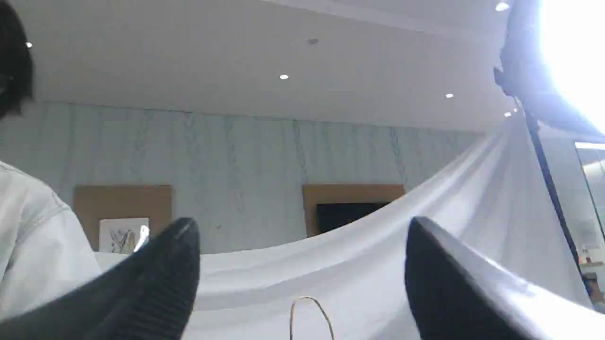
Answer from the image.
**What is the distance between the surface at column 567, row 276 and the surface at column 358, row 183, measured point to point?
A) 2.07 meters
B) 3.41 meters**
B) 3.41 meters

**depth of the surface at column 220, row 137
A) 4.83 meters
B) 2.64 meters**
A) 4.83 meters

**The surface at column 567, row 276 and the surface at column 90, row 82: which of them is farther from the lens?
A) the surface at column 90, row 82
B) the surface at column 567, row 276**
A) the surface at column 90, row 82

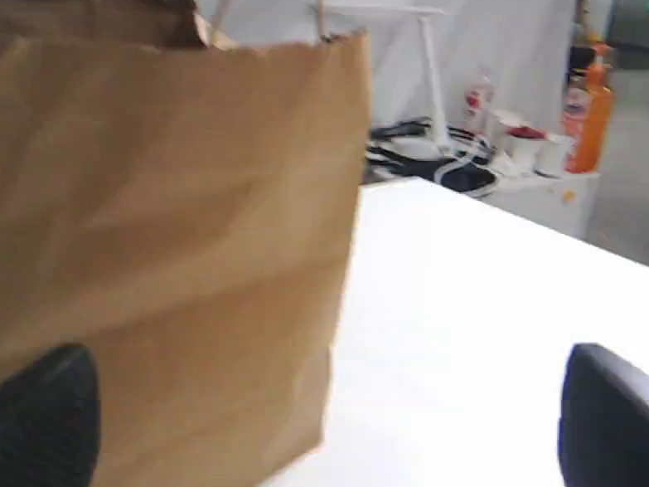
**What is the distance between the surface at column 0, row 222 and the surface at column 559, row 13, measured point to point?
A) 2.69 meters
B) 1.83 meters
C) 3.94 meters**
B) 1.83 meters

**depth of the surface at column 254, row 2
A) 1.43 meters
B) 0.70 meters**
A) 1.43 meters

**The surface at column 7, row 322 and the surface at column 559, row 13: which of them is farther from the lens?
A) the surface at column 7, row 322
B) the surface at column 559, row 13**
B) the surface at column 559, row 13

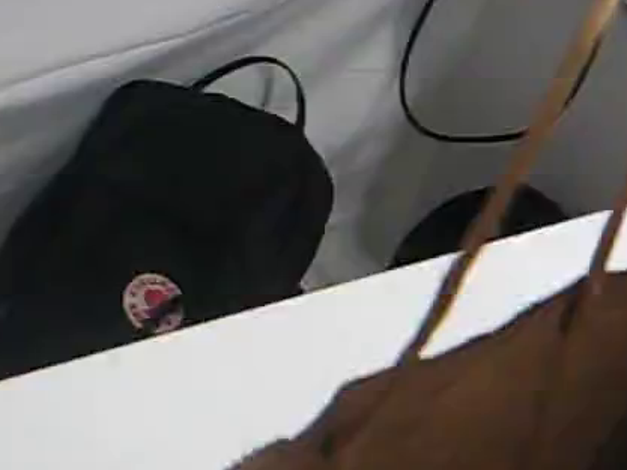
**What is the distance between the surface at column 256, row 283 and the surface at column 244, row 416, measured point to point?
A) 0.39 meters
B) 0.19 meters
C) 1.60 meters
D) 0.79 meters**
D) 0.79 meters

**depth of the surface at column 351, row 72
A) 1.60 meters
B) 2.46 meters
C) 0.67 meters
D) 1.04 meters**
A) 1.60 meters

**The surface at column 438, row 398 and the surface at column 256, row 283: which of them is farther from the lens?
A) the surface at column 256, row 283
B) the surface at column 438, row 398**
A) the surface at column 256, row 283

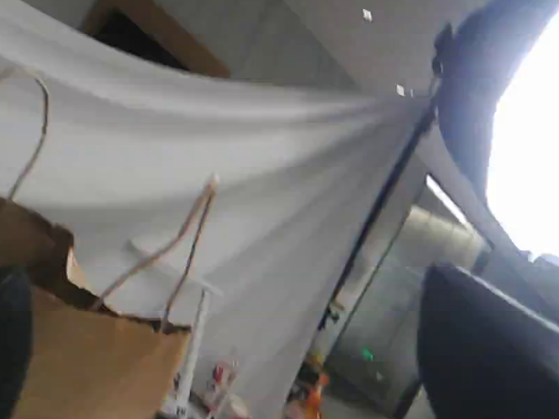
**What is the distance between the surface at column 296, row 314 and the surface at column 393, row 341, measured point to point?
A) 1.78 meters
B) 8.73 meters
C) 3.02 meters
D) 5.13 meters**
D) 5.13 meters

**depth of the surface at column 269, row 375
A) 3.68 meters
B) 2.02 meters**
B) 2.02 meters

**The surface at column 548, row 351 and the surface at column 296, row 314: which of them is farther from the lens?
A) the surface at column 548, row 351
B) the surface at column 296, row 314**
B) the surface at column 296, row 314

